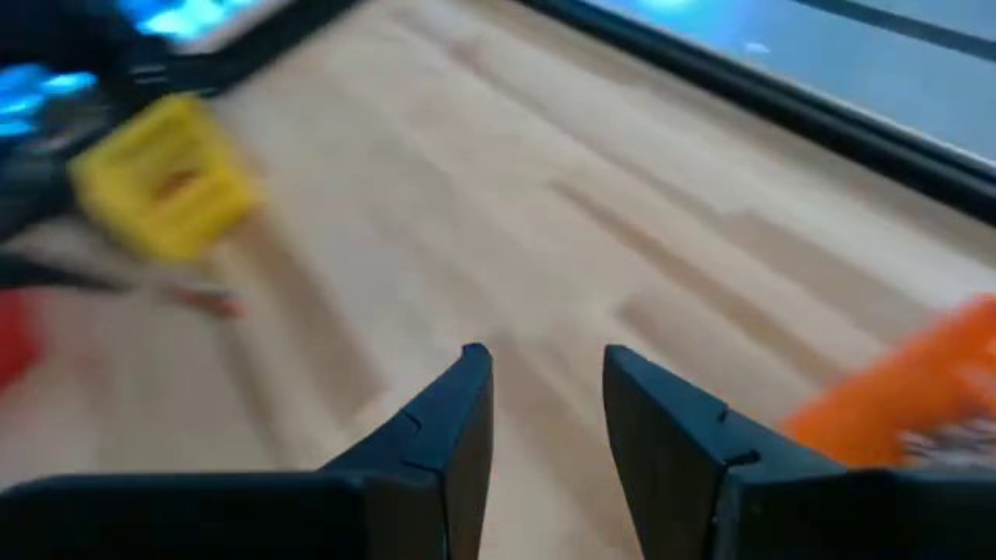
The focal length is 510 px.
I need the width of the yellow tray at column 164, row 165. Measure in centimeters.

about 12.3 cm

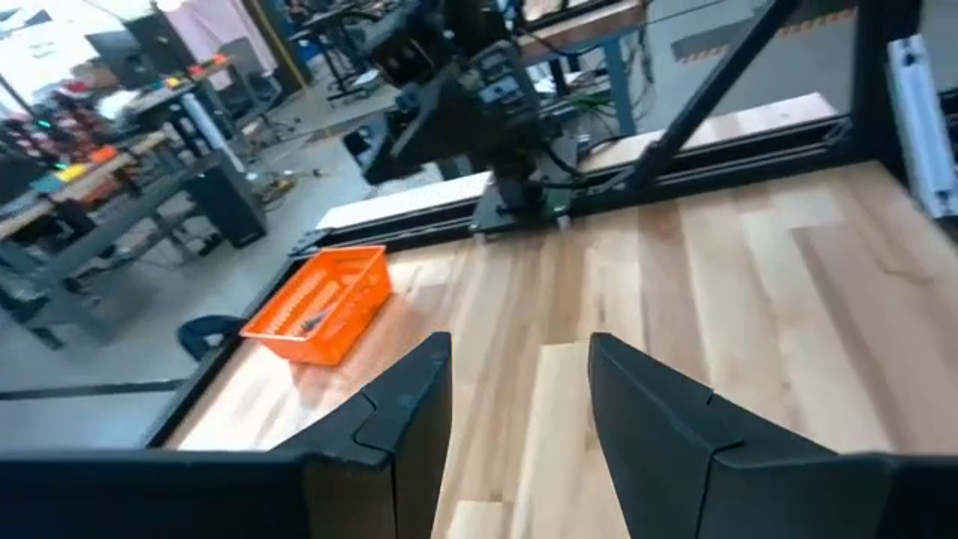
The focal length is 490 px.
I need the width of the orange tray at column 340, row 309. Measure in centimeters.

about 16.6 cm

